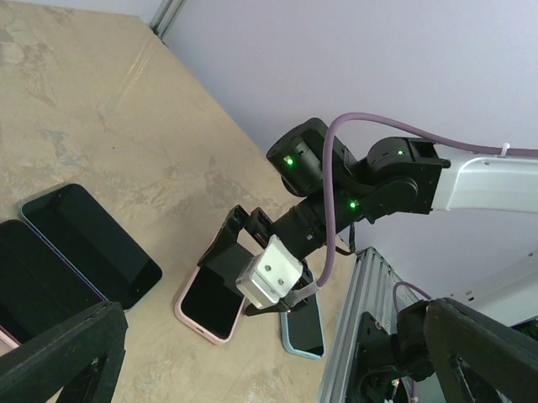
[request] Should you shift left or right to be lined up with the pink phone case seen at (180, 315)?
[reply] left
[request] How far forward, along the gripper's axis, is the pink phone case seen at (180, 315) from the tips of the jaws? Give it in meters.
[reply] roughly 0.205 m
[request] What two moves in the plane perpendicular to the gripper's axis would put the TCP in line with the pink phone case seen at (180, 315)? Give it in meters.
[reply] 0.104 m to the left, 0.201 m down
